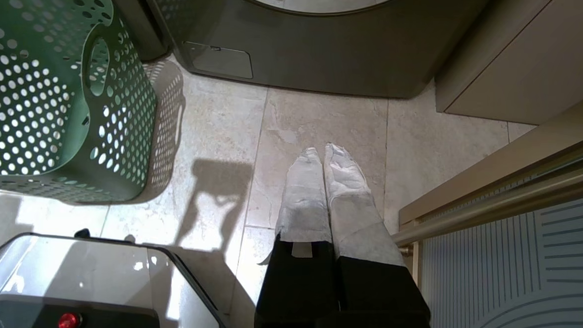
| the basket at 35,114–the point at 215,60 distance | 42 cm |
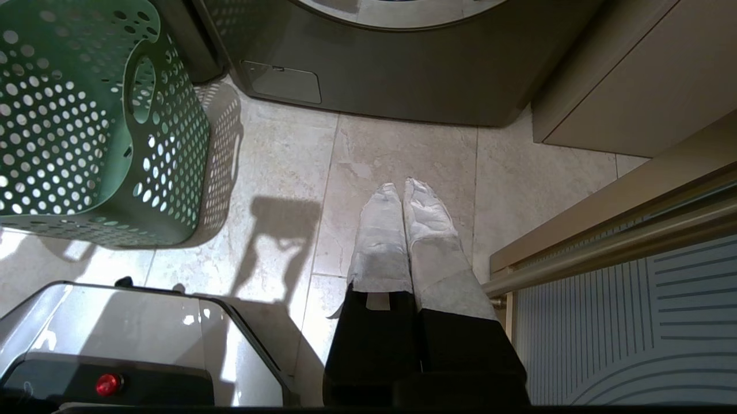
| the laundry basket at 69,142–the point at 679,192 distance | 95 cm |
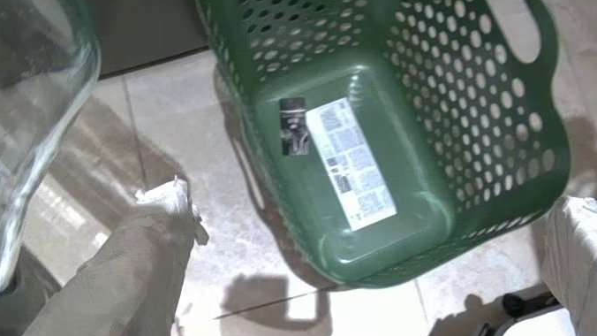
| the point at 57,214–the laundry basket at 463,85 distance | 57 cm |
